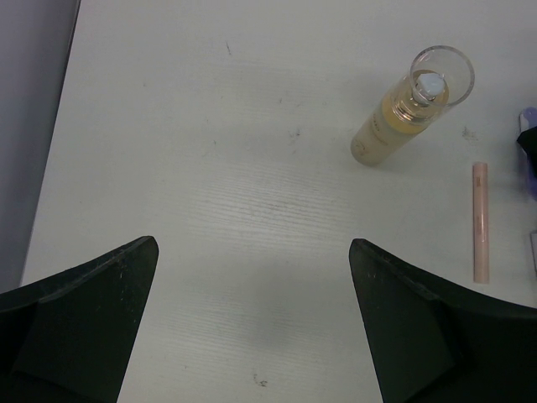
1. Suppose you stand behind the camera facing the same way. Which shoulder, left or right, is the bottle @ (439, 81) farther from?
A: right
B: left
B
2. If I pad the canvas so the bottle @ (439, 81) ends up centred, which side needs the extra padding, right or left?
A: right
B: left
A
